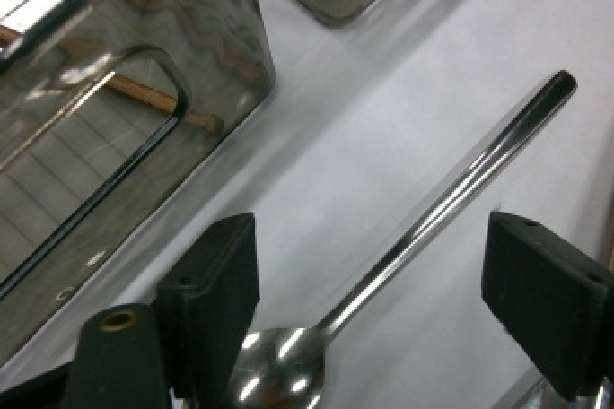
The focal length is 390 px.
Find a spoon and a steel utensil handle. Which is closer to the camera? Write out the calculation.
Spoon: pixel (273, 393), depth ≈ 12.3 cm
Steel utensil handle: pixel (537, 112), depth ≈ 14.4 cm
Compare the depths: 12.3 < 14.4
Answer: spoon
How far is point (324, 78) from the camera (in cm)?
14.7
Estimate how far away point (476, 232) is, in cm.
13.6
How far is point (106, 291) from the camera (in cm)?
13.1
